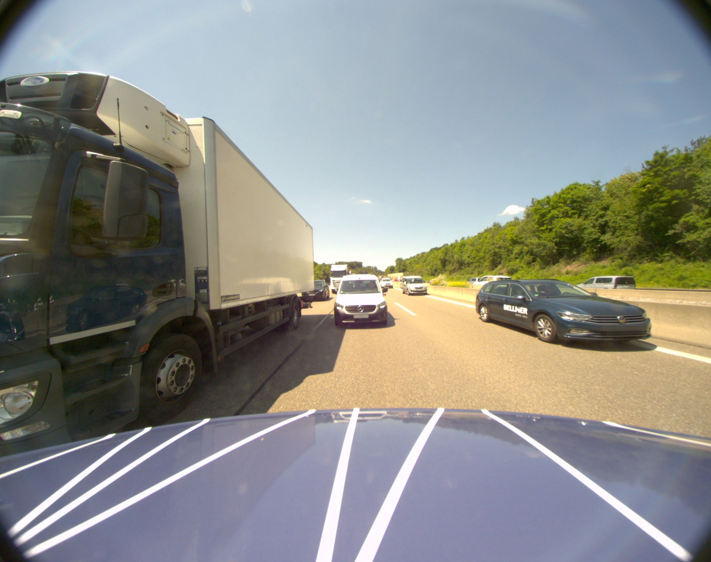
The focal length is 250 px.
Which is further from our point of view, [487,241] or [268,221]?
[487,241]

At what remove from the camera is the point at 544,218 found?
49.4m

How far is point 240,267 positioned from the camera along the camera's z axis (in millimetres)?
4429

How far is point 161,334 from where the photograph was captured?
2.68m

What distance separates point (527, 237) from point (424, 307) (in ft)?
168

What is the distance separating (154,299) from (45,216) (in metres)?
1.95

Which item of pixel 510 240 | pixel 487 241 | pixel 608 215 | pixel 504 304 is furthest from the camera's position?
pixel 487 241

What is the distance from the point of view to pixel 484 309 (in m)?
8.36

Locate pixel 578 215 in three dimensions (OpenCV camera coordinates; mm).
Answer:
(38437, -11898, 43321)

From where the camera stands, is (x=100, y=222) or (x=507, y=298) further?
(x=507, y=298)

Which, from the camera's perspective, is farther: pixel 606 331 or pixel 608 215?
pixel 608 215

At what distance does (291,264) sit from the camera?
761 centimetres

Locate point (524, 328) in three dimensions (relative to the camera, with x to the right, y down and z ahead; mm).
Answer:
(4250, 1135, 6324)

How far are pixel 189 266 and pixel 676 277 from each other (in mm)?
41591

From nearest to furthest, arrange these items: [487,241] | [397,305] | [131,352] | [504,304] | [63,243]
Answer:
1. [131,352]
2. [63,243]
3. [504,304]
4. [397,305]
5. [487,241]

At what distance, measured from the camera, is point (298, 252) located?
27.9 feet

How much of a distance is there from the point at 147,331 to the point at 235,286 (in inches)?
67.0

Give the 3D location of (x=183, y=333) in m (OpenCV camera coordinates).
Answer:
(-2.42, 0.70, 3.49)

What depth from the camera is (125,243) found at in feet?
6.69

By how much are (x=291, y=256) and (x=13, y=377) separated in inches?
241

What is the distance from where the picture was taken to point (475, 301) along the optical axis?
8857mm

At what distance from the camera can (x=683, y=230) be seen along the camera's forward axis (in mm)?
27461

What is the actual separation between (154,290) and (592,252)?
5523 cm
